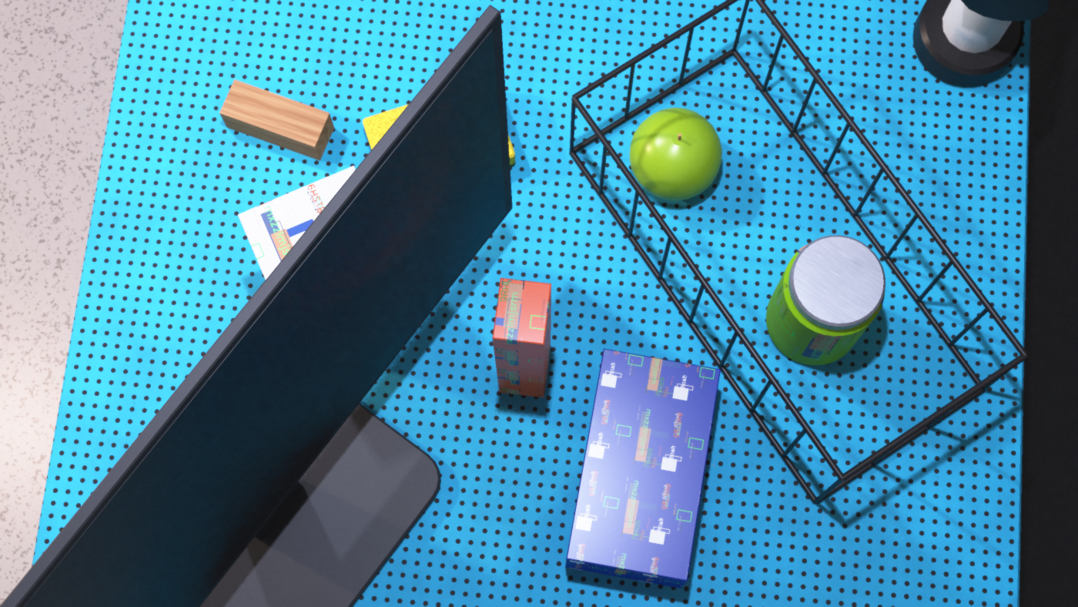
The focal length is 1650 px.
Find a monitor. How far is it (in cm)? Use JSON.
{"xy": [304, 387], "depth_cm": 111.4}
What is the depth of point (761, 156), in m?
1.433
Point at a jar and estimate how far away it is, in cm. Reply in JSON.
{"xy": [825, 300], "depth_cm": 126.6}
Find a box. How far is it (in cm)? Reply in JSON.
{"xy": [522, 337], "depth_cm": 119.3}
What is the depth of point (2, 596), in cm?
212.5
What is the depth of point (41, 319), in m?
2.218
